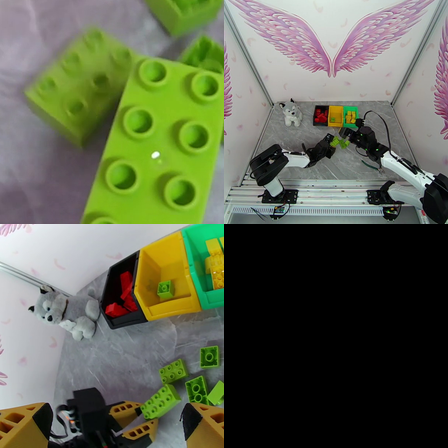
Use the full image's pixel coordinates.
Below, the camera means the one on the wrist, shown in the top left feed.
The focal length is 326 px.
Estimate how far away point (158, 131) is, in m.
0.09
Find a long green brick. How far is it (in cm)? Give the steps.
Location: (157, 162)
Edge pixels: (104, 150), (211, 184)
Span in pixels = √((211 − 104)² + (184 − 150)²) = 112 px
Actual span ≈ 3.1 cm
Depth = focal length × actual span ÷ span in pixels = 326 × 3.1 ÷ 112 = 9.0 cm
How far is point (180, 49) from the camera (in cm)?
17.6
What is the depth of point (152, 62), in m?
0.10
